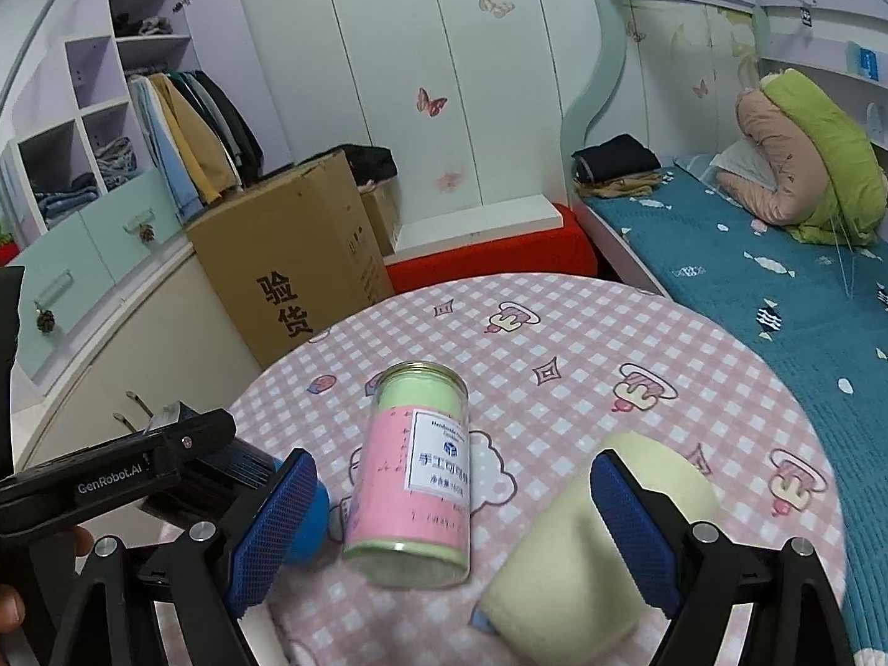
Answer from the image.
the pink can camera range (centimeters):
16.6
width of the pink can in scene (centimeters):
6.2
